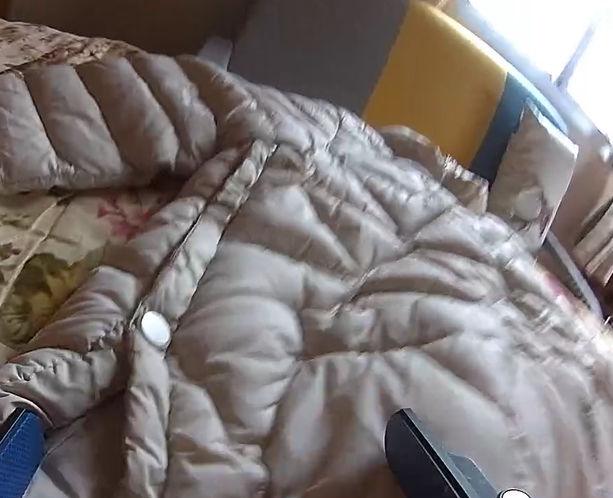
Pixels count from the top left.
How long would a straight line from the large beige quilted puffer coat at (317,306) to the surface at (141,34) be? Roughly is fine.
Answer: 132 centimetres
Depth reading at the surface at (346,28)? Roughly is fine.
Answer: 101 centimetres
